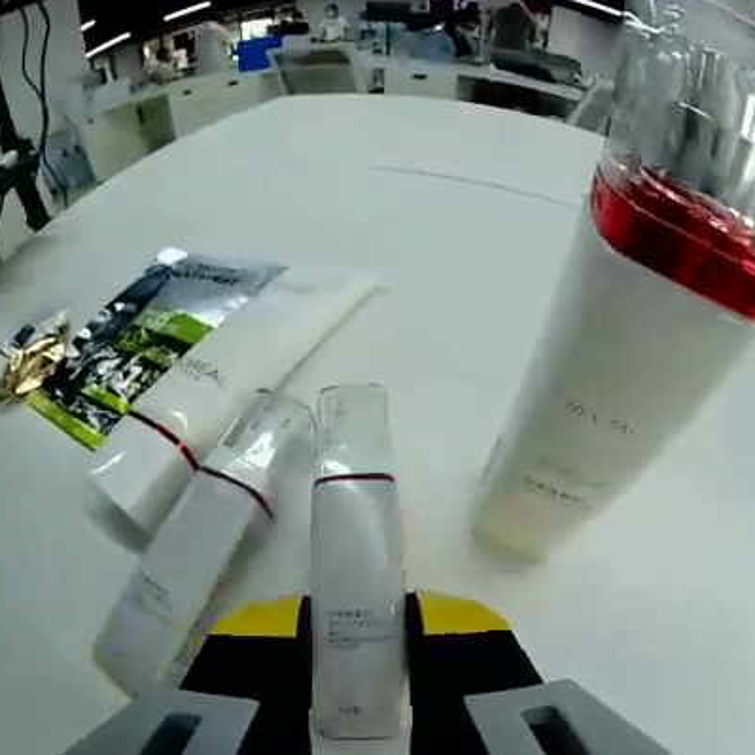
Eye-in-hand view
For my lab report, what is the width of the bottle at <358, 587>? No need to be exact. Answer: 3 centimeters.
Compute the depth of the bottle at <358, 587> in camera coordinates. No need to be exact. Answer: 11 centimeters.
